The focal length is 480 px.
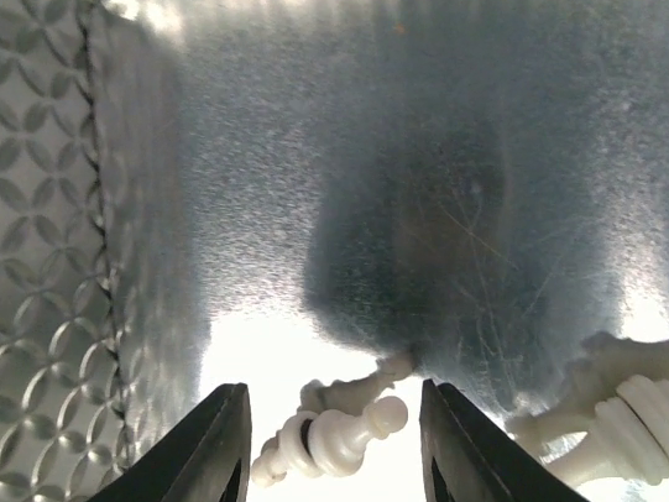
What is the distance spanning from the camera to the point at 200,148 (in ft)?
0.40

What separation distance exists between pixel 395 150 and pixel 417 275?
3.0cm

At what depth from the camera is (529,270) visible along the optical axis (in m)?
0.11

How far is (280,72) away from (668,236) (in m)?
0.10

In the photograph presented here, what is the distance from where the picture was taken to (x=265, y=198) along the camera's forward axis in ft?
0.40

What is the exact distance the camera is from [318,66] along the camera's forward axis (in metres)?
0.11

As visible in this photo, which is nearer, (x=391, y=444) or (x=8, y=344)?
(x=8, y=344)

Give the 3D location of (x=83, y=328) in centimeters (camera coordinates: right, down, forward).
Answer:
(-6.4, 2.0, 12.1)

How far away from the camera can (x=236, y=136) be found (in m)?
0.12

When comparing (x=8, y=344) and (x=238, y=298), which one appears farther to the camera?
(x=238, y=298)

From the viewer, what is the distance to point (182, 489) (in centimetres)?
6.1

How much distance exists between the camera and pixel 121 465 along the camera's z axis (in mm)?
136

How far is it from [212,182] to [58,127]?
3.8cm

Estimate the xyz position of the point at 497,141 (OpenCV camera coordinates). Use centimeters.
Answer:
(3.7, -2.5, 10.8)

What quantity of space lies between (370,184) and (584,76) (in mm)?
52

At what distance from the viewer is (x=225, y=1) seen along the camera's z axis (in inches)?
4.51

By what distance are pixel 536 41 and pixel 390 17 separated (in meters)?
0.03

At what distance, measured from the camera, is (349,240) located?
0.12 m

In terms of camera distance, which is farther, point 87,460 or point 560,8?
point 87,460

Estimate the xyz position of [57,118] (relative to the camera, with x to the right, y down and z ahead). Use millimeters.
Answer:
(-66, -32, 113)

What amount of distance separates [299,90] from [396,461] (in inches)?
3.78
